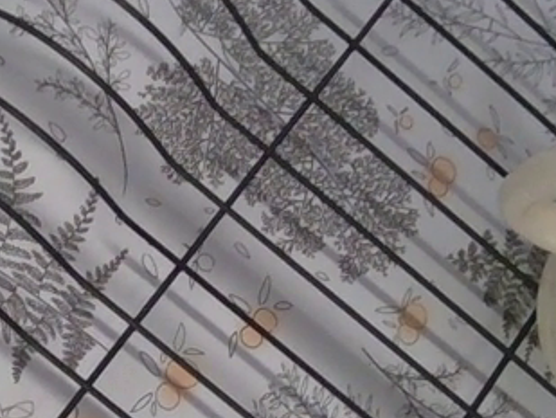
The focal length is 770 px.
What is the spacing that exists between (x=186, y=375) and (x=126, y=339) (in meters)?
0.026

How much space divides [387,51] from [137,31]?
0.101 m

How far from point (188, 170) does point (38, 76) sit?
0.065 meters

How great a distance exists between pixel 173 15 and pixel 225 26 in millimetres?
21

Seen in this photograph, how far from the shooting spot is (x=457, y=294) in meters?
0.322

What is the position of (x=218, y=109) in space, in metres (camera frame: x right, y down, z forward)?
(-0.023, -0.037, 0.299)

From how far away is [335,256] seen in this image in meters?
0.307

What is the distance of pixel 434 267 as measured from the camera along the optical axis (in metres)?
0.321

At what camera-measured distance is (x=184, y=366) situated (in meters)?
0.277

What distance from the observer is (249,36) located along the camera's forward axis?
0.308 m

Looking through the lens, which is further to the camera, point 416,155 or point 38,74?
point 416,155

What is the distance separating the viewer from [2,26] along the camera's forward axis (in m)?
0.277

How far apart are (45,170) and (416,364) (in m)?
0.150

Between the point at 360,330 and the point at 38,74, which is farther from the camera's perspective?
the point at 360,330

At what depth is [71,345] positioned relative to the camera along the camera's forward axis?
0.266 m

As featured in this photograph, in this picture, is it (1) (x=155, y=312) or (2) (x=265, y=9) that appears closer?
(1) (x=155, y=312)

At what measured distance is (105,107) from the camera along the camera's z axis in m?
0.285

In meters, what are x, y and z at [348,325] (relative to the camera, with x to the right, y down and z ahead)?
(0.026, 0.045, 0.304)

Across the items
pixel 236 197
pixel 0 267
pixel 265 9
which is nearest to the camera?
pixel 0 267

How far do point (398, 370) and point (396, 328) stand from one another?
0.052 ft

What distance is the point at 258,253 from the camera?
0.296 metres

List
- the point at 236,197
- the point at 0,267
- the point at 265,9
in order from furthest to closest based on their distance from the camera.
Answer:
the point at 265,9 > the point at 236,197 > the point at 0,267

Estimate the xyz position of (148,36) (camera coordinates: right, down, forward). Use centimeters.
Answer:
(-5.0, -6.5, 29.6)
